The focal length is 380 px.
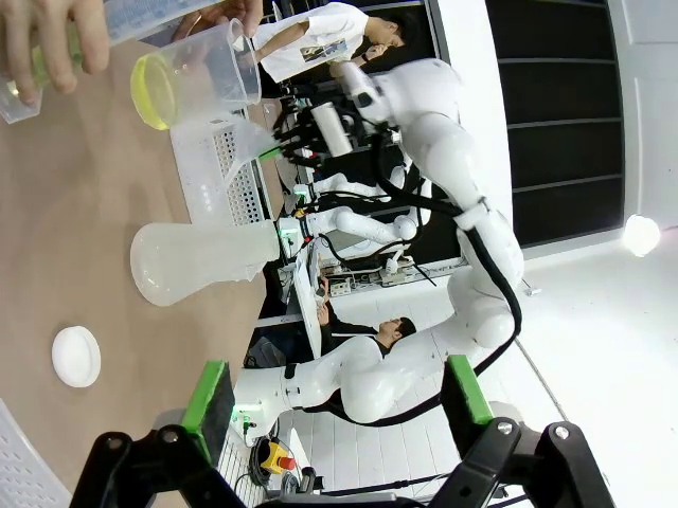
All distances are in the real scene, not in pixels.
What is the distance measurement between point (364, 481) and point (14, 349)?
9.614 ft

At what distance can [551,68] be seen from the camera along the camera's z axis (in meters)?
3.642

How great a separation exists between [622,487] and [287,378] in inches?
108.38

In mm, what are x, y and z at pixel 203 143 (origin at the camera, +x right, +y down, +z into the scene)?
(-212, -188, 571)

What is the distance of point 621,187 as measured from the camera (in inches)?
172.80

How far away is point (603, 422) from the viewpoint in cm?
240.3

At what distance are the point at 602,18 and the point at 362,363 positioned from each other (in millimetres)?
5293

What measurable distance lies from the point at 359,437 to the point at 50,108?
322.8 centimetres

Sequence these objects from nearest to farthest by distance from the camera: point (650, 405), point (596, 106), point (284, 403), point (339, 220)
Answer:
point (284, 403) < point (339, 220) < point (650, 405) < point (596, 106)

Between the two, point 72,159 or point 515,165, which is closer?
point 72,159

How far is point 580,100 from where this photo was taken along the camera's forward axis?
382.0 centimetres

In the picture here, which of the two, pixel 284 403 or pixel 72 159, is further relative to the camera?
pixel 284 403

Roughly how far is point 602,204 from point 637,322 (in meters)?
2.023

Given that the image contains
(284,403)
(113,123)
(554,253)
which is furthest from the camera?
(554,253)

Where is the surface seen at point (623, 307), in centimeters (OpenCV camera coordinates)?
(325.9, 53.1, 347.2)

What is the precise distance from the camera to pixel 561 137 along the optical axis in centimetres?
404.2

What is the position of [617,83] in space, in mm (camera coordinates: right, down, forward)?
(3708, -2348, 3689)

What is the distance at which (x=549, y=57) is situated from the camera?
3583 mm

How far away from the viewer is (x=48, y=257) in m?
0.261

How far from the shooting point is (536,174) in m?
4.264

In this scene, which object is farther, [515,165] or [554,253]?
[554,253]

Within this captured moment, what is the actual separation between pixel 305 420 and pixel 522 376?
205.8 cm

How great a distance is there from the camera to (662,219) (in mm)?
3794
